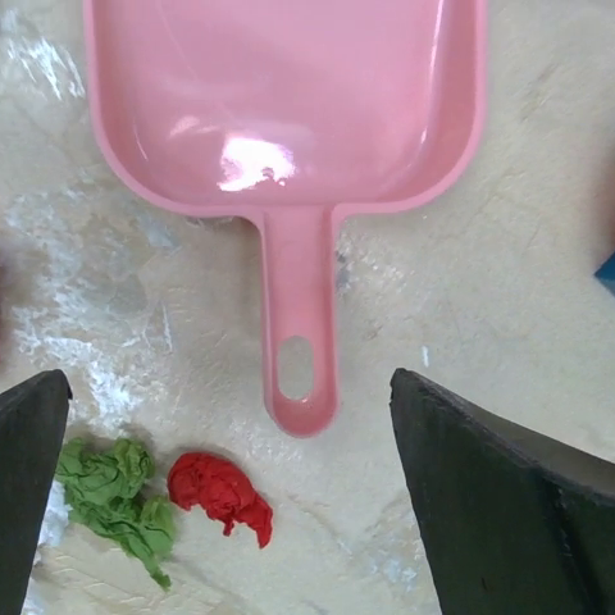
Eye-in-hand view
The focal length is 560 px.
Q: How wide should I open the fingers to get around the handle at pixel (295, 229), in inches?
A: That'd be about 1.1 inches.
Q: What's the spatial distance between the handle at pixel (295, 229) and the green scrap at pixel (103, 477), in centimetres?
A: Approximately 12.7 centimetres.
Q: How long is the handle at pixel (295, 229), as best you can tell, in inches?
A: Around 3.2 inches long.
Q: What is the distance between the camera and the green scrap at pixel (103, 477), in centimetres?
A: 22.9 centimetres from the camera.
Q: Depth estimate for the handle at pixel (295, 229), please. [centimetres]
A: I'd estimate 20.4 centimetres.
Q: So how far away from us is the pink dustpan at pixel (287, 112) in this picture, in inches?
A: Roughly 8.6 inches from the viewpoint.
